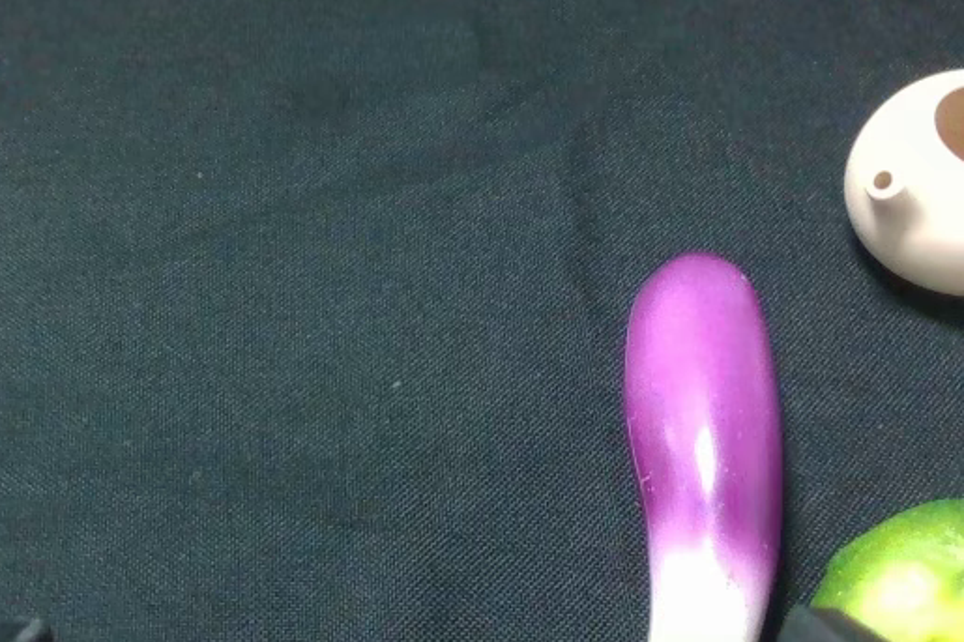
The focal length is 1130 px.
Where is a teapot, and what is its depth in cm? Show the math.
Position in the image: (916, 186)
Endpoints: (904, 88), (904, 277)
Size in the image = 277 − 88 = 189 px
Real size ≈ 7.0 cm
Depth = focal length × real size ÷ size in the image = 1130 × 7.0 ÷ 189 = 41.9 cm
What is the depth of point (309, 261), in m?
0.45
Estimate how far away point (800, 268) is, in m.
0.45
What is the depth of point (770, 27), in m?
0.52
